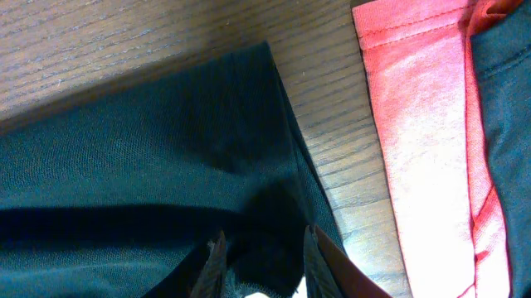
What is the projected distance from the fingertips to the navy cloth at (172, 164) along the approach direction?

Around 3.6 centimetres to go.

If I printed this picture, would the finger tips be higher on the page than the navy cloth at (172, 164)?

No.

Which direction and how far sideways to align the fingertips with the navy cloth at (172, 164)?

It comes to 4.2 centimetres left.

